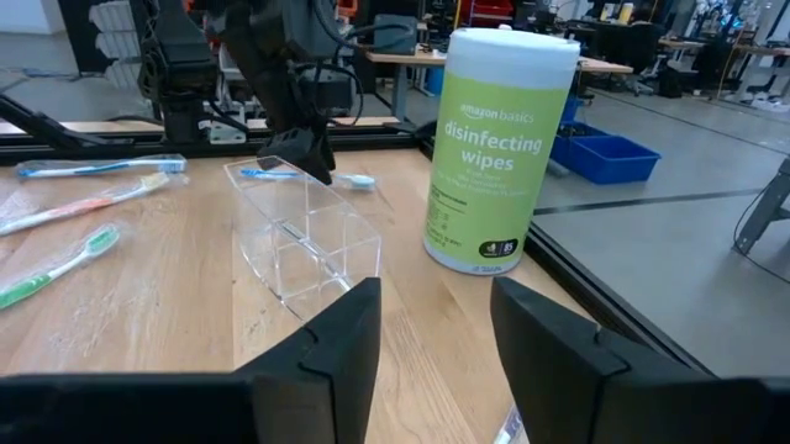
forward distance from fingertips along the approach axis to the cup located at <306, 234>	29.8 centimeters
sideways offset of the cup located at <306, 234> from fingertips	left 10.8 centimeters
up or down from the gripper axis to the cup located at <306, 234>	down
